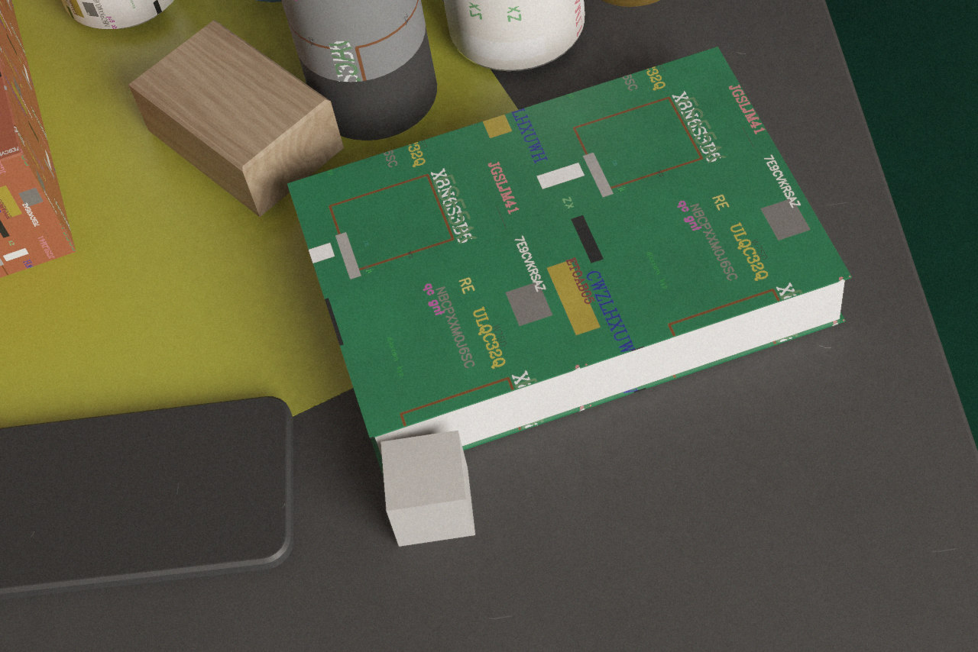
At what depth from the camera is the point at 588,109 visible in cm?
67.7

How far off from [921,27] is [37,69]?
117.5cm

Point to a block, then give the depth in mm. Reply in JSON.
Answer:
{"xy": [237, 116], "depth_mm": 693}

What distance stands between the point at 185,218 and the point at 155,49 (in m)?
0.113

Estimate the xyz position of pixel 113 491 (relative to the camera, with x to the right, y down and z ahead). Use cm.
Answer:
(-15.1, 6.6, 62.3)

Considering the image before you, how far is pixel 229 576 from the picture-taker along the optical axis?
0.606 m

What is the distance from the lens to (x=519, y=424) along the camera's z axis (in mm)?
626

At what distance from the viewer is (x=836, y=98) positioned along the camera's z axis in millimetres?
708

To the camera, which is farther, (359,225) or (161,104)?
(161,104)

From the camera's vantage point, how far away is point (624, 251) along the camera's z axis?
0.632 metres

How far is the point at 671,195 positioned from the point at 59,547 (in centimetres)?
28.5

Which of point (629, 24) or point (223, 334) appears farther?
point (629, 24)

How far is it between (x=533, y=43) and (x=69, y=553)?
0.308 m

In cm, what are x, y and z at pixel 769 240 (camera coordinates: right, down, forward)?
(11.3, -3.5, 62.8)

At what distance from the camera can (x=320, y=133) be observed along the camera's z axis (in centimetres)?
70.2

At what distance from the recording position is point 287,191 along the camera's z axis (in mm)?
708

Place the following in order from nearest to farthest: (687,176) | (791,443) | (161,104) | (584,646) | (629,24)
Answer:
1. (584,646)
2. (791,443)
3. (687,176)
4. (161,104)
5. (629,24)

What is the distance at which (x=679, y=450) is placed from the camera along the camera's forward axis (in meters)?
0.615
